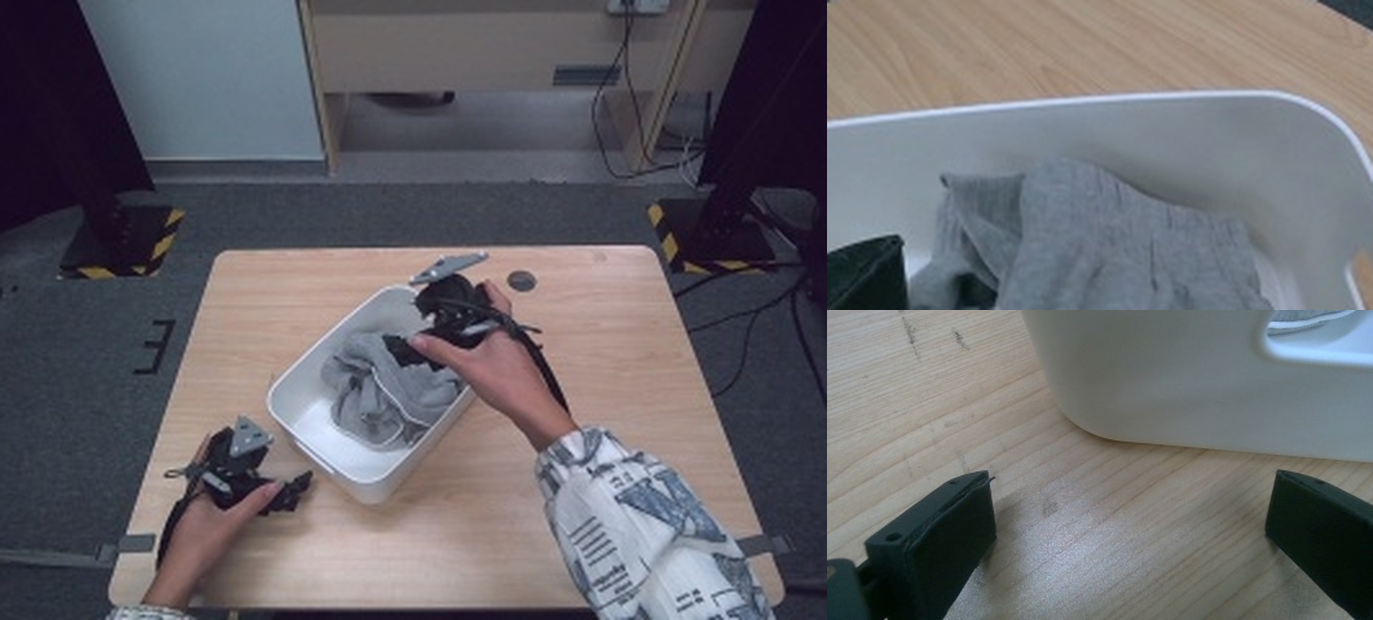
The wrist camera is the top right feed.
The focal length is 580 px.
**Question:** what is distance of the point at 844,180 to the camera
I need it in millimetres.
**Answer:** Estimated at 256 millimetres.

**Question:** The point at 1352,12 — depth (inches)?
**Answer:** Roughly 52.7 inches.

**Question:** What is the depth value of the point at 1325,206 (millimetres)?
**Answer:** Estimated at 249 millimetres.

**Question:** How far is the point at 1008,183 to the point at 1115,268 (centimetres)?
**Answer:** Close to 5.6 centimetres.

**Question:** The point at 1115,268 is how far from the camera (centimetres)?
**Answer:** About 21.4 centimetres.

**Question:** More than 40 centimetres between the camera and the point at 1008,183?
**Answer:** No

